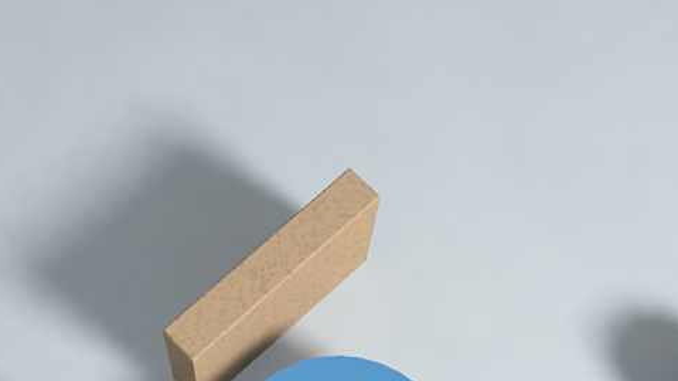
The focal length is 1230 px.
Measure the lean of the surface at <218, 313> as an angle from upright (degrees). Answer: ~90°
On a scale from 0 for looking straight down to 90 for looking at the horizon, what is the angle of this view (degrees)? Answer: ~25°
